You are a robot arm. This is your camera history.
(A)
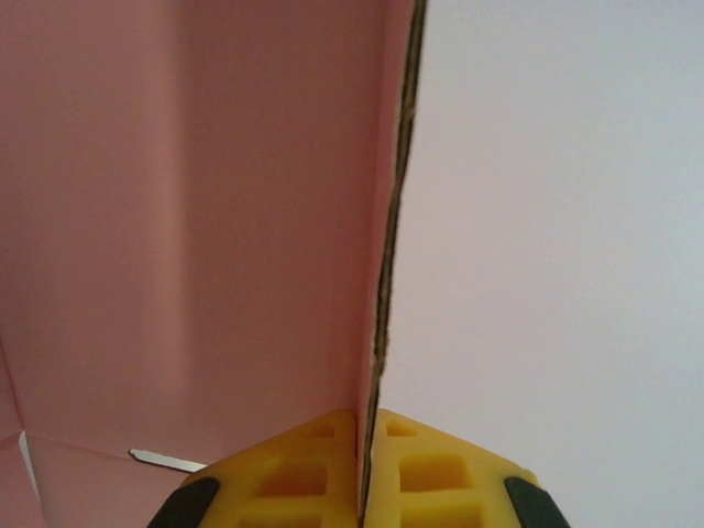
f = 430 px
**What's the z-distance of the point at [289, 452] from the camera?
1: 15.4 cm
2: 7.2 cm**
2

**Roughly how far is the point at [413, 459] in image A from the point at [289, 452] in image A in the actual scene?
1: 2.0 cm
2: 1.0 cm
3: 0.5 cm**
1

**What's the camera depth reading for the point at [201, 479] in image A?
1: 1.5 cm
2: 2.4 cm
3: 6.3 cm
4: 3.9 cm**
3

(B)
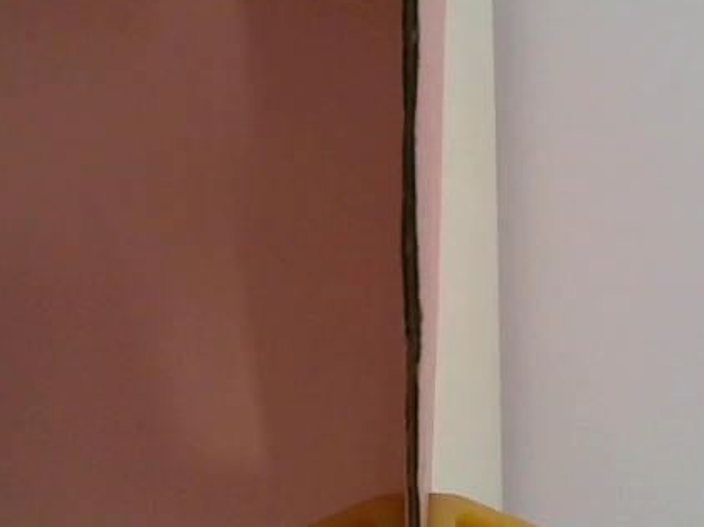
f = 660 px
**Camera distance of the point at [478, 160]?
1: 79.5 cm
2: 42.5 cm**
2

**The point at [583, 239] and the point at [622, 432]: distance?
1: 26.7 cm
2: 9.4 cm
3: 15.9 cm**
3

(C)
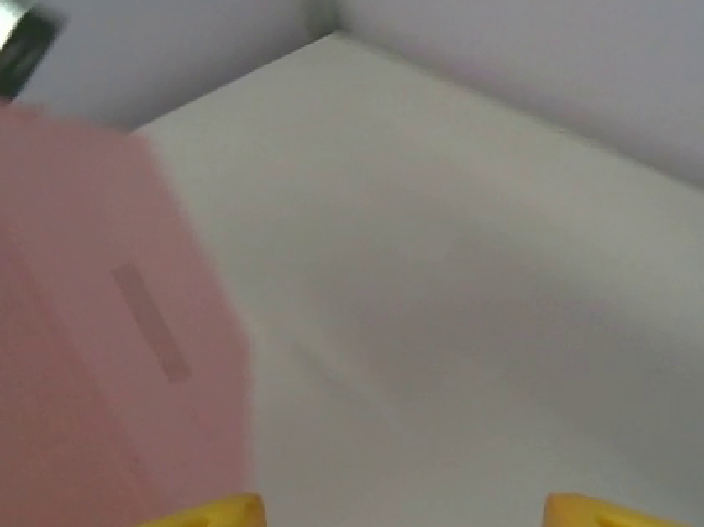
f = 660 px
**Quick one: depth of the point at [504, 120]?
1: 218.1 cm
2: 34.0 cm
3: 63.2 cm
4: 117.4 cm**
3

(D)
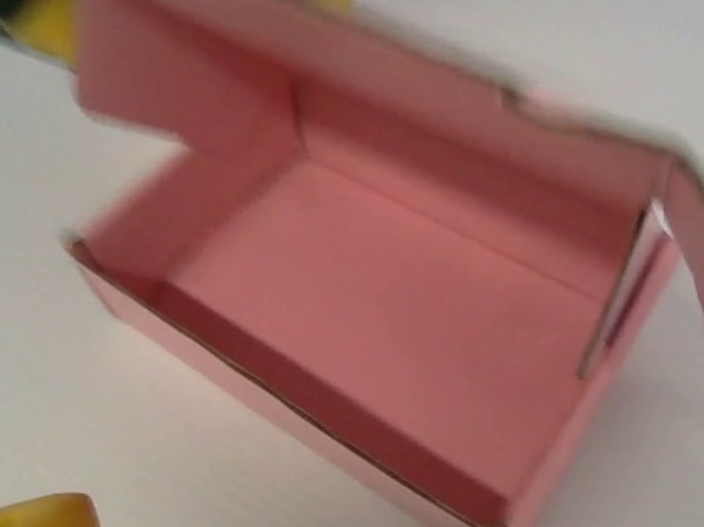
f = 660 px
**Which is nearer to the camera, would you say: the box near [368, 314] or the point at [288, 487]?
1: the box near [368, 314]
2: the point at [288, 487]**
2

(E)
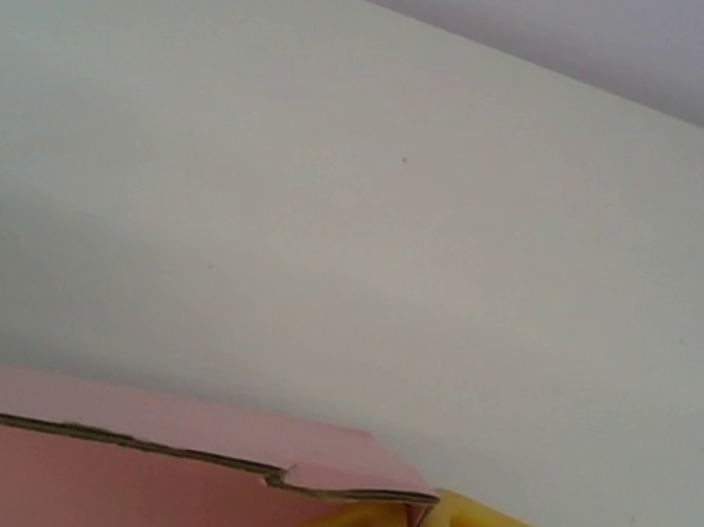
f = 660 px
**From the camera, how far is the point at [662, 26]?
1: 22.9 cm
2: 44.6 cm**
2

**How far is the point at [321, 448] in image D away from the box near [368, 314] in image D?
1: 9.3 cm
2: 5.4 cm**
2

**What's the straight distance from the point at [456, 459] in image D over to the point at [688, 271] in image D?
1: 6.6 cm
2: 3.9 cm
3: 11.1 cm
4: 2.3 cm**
3

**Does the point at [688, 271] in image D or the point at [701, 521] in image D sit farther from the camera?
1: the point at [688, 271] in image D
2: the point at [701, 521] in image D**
1

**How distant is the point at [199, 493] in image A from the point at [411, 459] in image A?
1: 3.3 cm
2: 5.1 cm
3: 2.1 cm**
1

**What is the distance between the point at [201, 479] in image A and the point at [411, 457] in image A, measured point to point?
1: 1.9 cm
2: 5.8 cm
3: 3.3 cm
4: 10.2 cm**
3

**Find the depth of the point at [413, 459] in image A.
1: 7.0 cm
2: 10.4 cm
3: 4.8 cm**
1

